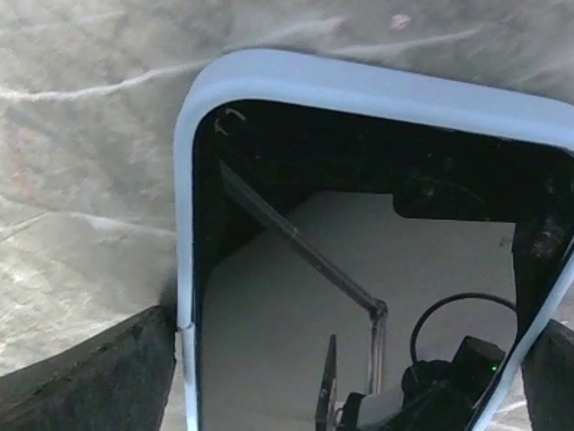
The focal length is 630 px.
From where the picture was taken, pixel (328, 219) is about 118 millimeters away.
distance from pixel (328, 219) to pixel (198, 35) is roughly 39 millimeters
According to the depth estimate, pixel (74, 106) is 117 millimeters from the camera.
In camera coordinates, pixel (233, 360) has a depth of 148 millimeters.
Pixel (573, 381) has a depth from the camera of 103 millimeters.
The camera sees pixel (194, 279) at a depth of 132 millimeters.
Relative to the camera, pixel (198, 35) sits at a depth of 105 millimeters.
